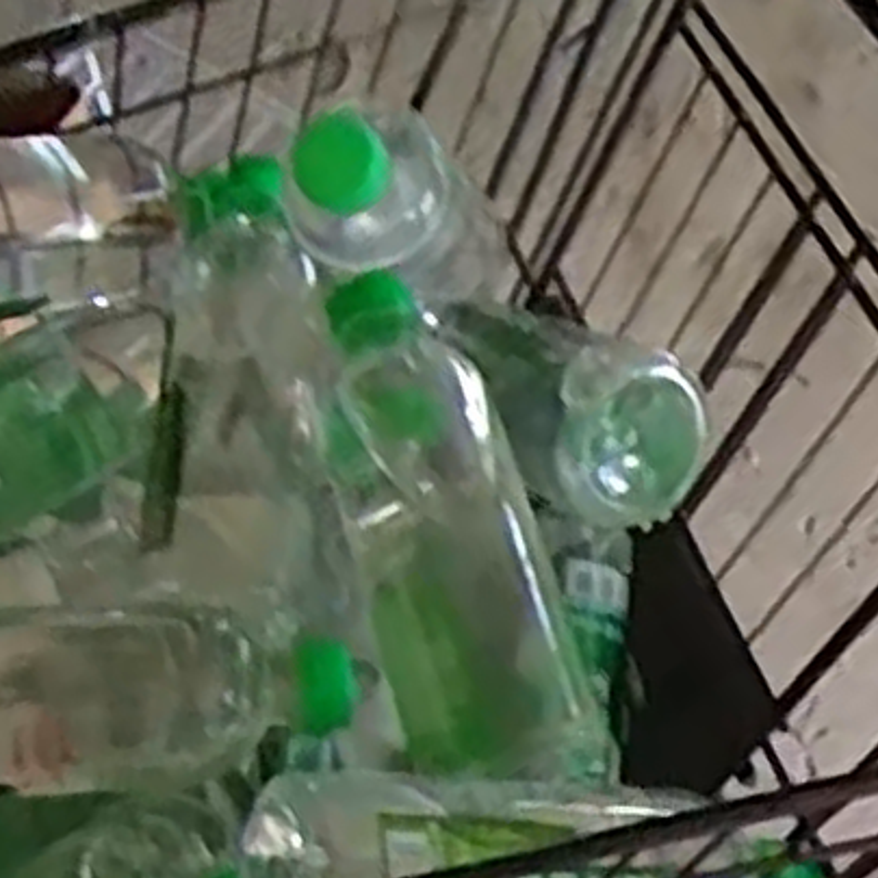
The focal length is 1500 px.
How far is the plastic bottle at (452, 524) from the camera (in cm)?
55.3
